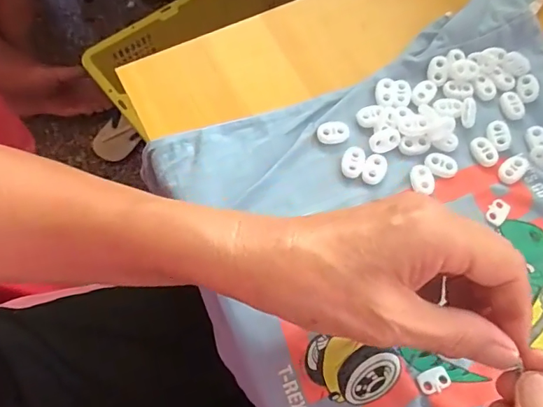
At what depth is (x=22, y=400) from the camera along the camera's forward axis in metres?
0.35

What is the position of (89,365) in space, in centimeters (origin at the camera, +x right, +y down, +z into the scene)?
(-14.4, 12.9, 37.1)

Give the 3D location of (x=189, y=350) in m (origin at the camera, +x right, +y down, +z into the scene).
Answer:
(-0.070, 0.127, 0.396)

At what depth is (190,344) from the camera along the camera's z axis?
1.301ft

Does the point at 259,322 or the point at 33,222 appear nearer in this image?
the point at 33,222

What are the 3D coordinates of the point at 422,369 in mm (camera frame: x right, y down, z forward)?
(90, 99, 268)

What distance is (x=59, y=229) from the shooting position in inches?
9.03

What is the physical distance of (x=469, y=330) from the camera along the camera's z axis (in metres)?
0.19

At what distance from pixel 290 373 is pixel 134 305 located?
0.18m

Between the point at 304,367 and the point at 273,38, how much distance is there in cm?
24.4

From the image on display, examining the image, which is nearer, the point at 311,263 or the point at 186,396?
the point at 311,263

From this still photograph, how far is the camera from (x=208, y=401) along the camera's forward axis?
0.39 m

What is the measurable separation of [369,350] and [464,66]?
216 millimetres

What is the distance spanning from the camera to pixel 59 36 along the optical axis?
1.04m

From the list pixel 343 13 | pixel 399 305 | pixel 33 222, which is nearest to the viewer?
pixel 399 305

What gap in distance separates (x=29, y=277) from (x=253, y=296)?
14.4 cm

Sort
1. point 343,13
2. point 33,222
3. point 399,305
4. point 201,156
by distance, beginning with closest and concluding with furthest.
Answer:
point 399,305, point 33,222, point 201,156, point 343,13

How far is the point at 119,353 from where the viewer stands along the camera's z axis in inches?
14.97

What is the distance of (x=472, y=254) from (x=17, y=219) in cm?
21.3

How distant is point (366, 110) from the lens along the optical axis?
12.81 inches

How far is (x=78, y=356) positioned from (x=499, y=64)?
39.8 centimetres

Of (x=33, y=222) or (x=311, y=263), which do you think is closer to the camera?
(x=311, y=263)

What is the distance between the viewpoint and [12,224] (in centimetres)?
23.2
